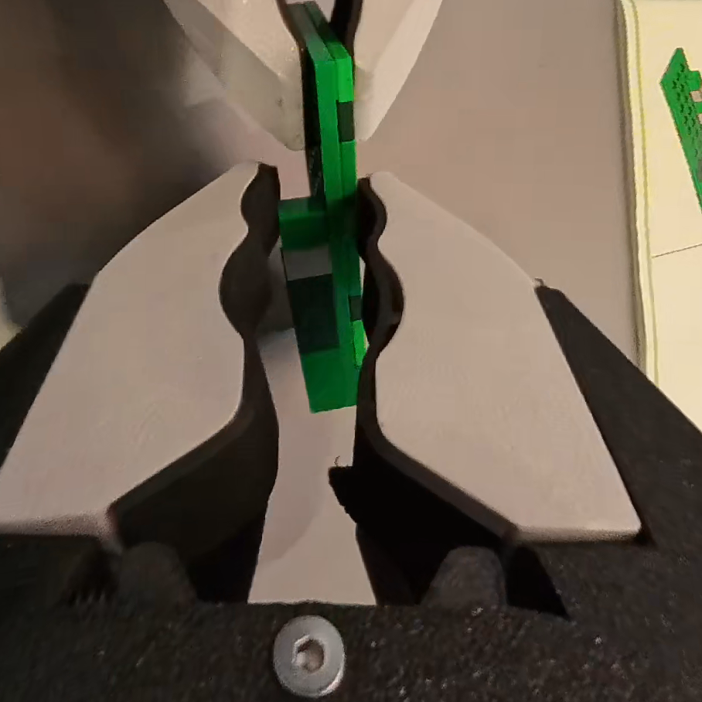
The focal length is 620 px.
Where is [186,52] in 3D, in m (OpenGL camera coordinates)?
(-0.045, 0.083, -0.155)

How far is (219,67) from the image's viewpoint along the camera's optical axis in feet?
0.35

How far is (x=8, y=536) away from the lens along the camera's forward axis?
6.5 centimetres

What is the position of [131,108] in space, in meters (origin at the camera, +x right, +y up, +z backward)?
(-0.059, 0.065, -0.152)

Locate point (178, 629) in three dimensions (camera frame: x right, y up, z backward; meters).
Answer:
(-0.014, -0.021, -0.056)

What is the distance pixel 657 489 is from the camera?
0.07 metres

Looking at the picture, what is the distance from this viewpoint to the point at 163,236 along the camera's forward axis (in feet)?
0.33

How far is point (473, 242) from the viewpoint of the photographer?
104 mm

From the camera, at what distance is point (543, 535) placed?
0.07m

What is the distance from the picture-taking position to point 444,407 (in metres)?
0.08

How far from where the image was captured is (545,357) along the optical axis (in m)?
0.09

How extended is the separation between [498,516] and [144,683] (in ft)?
0.12

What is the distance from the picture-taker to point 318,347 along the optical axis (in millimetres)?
150
